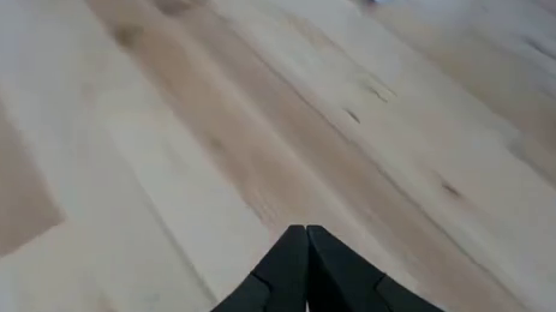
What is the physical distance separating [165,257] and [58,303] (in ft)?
0.179

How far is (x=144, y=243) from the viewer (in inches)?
8.07

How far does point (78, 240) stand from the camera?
0.668 feet

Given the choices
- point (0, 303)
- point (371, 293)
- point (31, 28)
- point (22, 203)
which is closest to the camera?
point (371, 293)

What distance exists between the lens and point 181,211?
0.216 meters

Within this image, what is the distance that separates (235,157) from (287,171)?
0.032 m

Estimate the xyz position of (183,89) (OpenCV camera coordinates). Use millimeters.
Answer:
(-64, -44, 266)

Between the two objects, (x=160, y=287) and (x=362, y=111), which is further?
(x=362, y=111)

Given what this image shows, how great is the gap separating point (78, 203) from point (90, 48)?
0.415 feet

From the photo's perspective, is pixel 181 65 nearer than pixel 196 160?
No

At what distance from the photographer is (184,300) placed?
189 mm

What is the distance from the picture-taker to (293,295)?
6.6cm

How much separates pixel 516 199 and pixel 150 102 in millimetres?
232

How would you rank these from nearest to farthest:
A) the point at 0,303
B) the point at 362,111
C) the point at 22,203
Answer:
1. the point at 0,303
2. the point at 22,203
3. the point at 362,111

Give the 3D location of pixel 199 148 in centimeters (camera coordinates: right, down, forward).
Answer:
(-4.8, -0.4, 24.0)

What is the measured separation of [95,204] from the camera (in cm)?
21.6

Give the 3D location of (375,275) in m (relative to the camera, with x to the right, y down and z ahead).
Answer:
(0.019, 0.023, 0.075)

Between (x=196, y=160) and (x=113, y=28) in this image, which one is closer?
(x=196, y=160)

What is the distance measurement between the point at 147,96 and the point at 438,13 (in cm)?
23.5

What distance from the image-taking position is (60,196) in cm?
21.8

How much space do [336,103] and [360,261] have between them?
0.628ft

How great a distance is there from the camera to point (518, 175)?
23.8 centimetres

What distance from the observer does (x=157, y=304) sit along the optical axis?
0.188 meters
